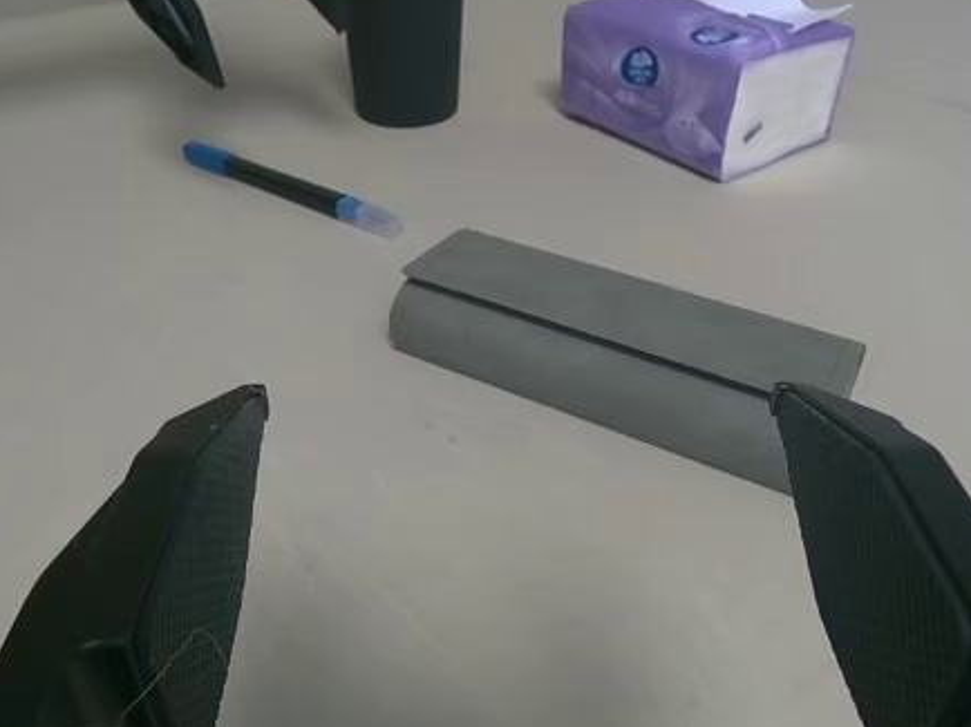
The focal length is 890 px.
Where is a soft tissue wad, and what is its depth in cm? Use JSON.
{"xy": [721, 92], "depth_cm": 42.6}
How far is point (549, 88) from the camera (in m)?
0.563
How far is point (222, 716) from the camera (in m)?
0.220
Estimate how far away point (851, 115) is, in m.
0.523
